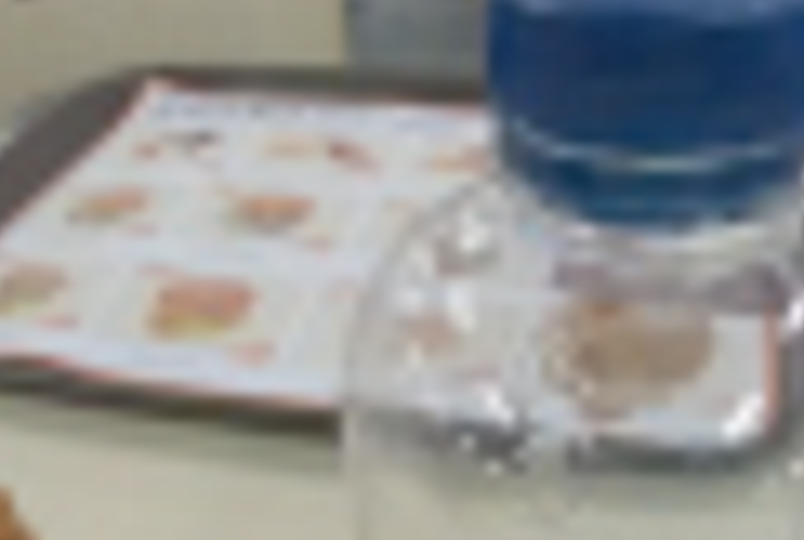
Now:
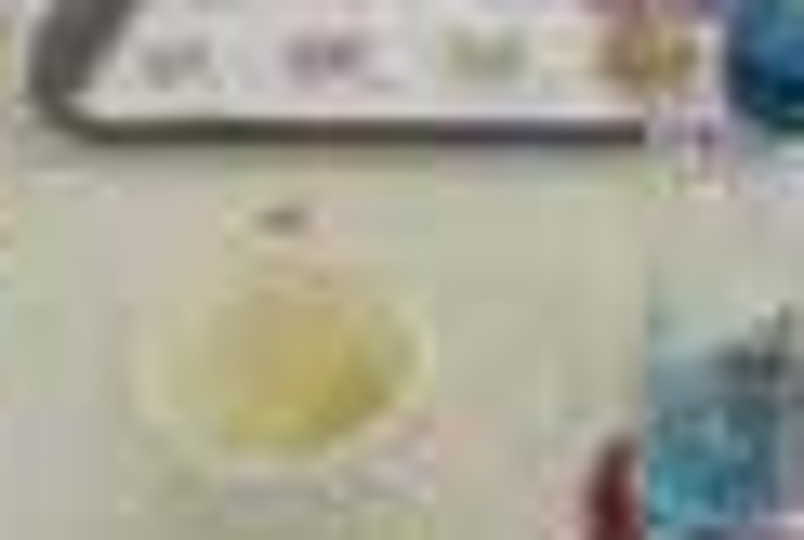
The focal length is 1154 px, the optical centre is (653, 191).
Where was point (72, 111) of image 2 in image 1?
out of view
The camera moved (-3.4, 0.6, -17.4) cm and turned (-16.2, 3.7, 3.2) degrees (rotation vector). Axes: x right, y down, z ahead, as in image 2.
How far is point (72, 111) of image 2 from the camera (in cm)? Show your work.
In image 1: out of view, so can't triangulate
Depth ~ 54.4 cm
